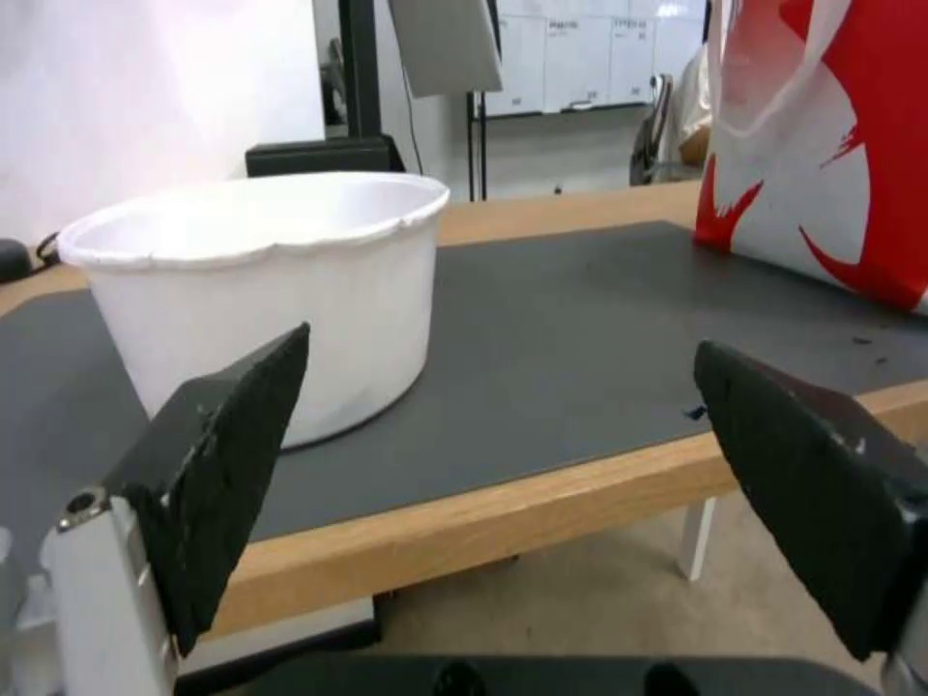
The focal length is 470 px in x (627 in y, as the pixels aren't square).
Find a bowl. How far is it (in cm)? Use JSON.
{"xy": [262, 282], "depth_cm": 22.7}
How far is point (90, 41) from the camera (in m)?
0.658
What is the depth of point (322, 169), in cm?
66.9
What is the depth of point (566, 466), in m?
0.255
